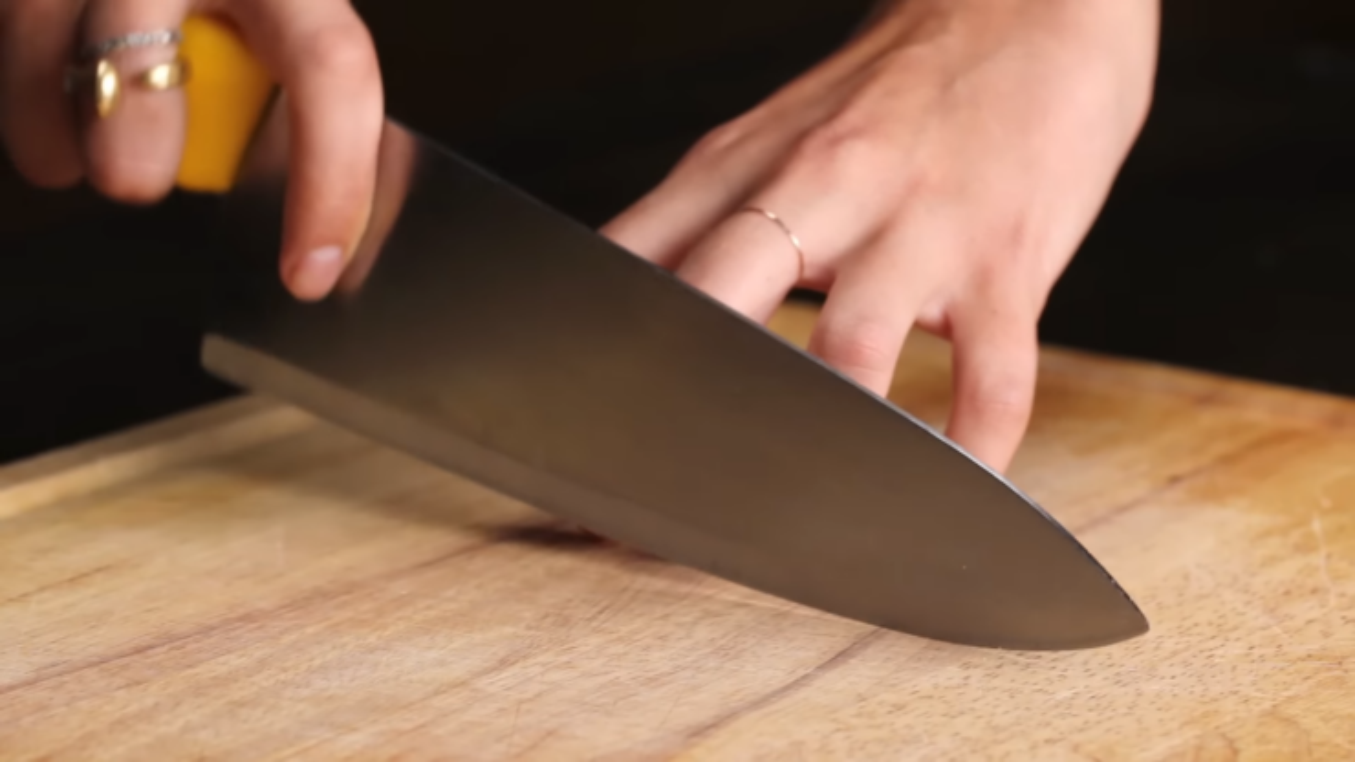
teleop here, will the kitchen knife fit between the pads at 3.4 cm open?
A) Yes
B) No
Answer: B)
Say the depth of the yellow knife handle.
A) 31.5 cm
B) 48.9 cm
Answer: B)
